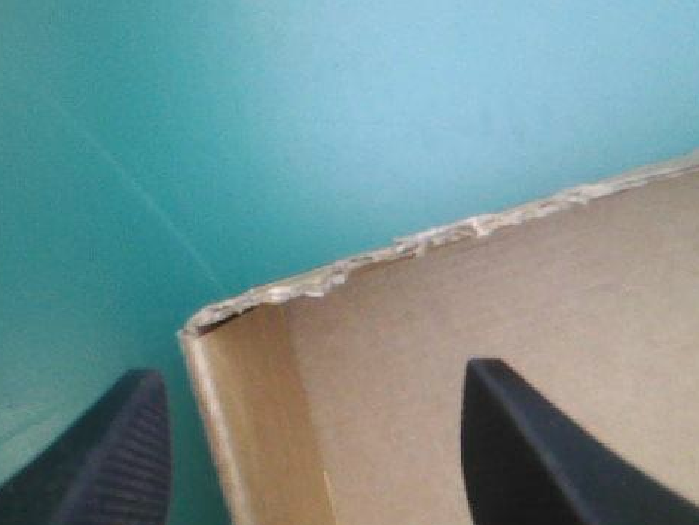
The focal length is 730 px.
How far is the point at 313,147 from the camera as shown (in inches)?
9.40

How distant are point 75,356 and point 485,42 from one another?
6.68 inches

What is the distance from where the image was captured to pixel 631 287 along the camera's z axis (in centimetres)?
24.1

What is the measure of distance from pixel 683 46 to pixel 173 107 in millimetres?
163

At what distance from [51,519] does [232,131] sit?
0.583 ft

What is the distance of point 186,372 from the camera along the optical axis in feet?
0.80

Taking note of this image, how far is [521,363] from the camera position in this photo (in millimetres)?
244

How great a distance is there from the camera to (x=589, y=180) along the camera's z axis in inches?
9.41

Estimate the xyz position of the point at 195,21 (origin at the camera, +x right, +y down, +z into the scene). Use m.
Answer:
(-0.050, -0.079, 0.236)

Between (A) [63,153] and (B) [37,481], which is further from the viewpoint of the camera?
(A) [63,153]

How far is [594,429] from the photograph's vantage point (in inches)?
9.63

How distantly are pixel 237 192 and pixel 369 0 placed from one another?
0.248 feet

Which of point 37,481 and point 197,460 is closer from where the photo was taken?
point 37,481

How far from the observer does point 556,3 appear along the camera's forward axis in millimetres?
235

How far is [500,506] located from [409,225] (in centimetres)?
14.5

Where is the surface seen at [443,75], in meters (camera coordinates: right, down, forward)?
(0.030, -0.061, 0.237)

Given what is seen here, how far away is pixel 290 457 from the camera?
19.9cm

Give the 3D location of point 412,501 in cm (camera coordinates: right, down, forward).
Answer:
(2.0, 7.8, 24.7)

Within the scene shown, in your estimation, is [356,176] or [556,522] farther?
[356,176]

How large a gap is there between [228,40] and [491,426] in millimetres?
173

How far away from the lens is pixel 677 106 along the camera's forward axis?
0.777ft
